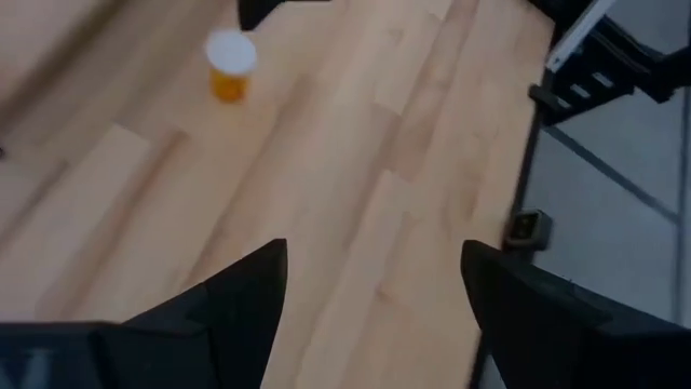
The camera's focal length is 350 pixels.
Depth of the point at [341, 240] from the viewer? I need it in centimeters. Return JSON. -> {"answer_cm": 39.4}
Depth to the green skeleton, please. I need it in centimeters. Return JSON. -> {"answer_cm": null}
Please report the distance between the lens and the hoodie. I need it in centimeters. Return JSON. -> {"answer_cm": null}
